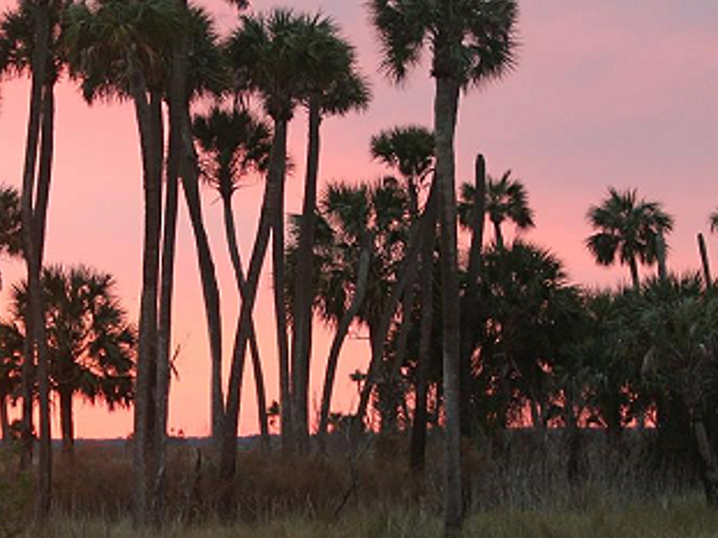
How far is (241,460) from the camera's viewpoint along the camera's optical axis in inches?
1433

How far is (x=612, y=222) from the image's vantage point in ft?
188

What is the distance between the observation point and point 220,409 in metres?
40.1

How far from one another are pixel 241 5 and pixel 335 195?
13.5 m

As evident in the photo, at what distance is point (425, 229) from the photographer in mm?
37798

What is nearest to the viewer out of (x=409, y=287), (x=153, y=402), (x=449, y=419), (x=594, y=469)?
(x=449, y=419)

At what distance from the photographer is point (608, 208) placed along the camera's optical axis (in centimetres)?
5746

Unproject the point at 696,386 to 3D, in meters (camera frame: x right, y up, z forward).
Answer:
(8.36, -2.96, 38.77)

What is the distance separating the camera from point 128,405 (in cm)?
4991

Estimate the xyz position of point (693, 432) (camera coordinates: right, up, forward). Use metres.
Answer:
(8.93, -4.43, 41.63)

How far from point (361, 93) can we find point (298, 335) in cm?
691

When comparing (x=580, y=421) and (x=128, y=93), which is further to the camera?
(x=580, y=421)

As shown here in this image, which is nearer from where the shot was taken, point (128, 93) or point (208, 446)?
point (128, 93)

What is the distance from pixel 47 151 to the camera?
33499 millimetres

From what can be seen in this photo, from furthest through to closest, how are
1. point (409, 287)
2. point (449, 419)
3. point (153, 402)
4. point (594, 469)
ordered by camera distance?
1. point (409, 287)
2. point (594, 469)
3. point (153, 402)
4. point (449, 419)

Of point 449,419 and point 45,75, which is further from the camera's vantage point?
point 45,75

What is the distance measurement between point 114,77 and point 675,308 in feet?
52.0

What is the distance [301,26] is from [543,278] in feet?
42.1

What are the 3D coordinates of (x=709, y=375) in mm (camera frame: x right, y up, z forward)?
(8950, -2755, 39938)

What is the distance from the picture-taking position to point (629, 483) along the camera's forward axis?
37002 millimetres

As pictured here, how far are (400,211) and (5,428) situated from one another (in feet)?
47.1

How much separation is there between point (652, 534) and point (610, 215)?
3619 cm

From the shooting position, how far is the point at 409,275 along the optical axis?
44440mm
